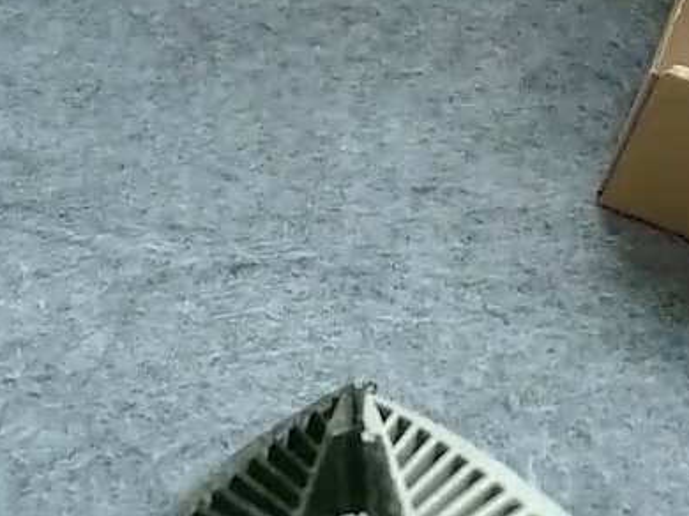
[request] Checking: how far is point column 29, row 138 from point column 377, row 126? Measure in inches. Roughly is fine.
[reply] 4 inches or so.
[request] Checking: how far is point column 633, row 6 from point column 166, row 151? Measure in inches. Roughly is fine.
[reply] 7 inches or so.
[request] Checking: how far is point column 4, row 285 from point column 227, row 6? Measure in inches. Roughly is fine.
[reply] 5 inches or so.
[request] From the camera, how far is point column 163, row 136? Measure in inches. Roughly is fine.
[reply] Depth: 10 inches.
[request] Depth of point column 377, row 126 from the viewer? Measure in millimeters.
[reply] It's roughly 253 millimeters from the lens.
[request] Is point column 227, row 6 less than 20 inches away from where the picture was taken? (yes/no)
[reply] yes
